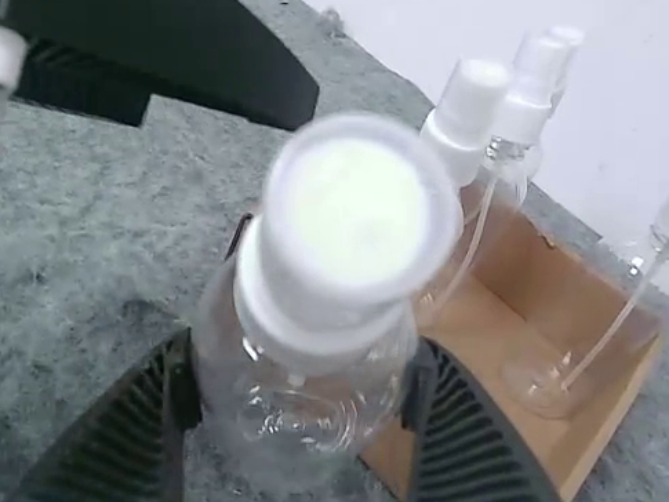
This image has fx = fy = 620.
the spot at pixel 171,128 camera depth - 35 centimeters
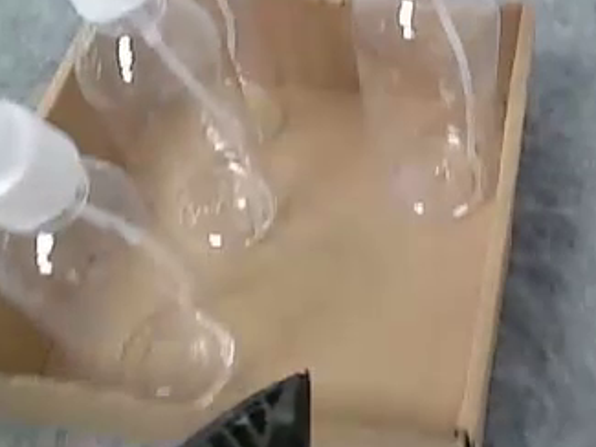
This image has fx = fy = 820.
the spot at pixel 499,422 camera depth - 24 centimeters
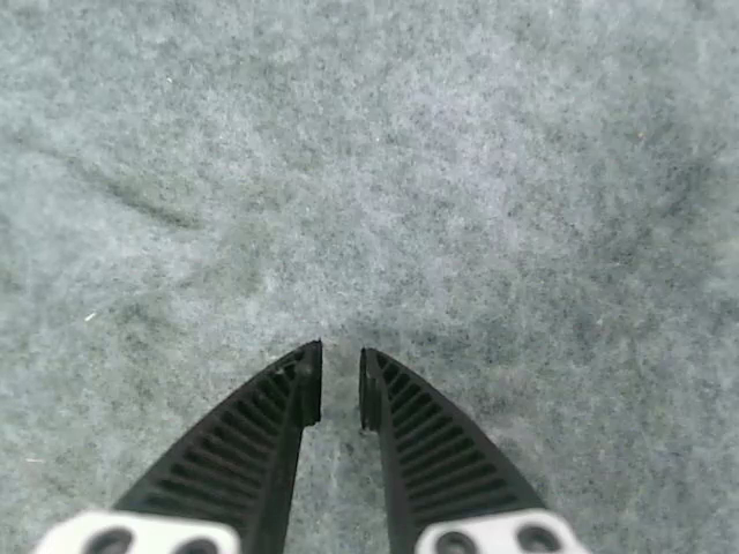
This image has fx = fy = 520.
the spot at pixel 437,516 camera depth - 8 centimeters
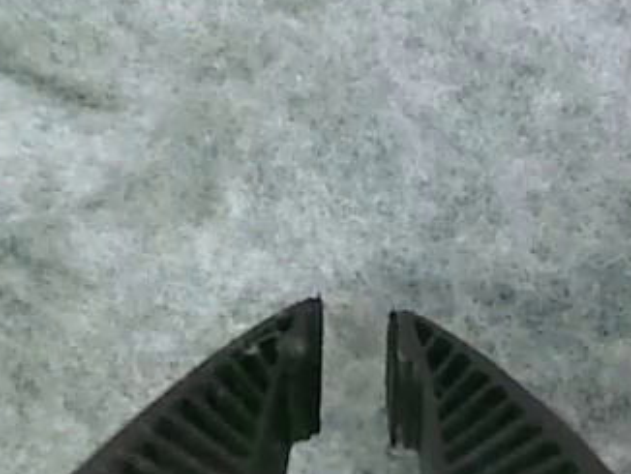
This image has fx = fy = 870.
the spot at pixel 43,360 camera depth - 15 centimeters
